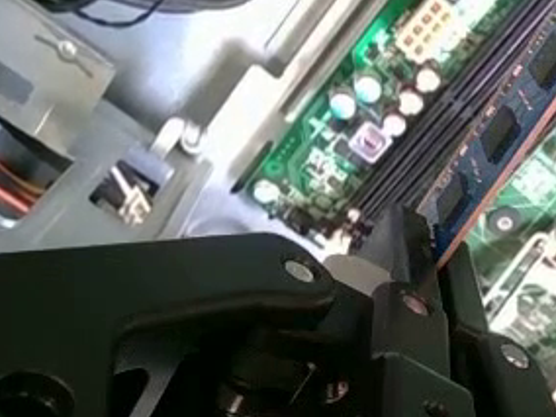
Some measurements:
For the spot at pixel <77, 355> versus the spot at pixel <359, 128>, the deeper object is the spot at pixel <359, 128>.
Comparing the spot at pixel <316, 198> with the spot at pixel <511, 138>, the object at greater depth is the spot at pixel <316, 198>.
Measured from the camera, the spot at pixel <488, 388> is 0.108 m away.
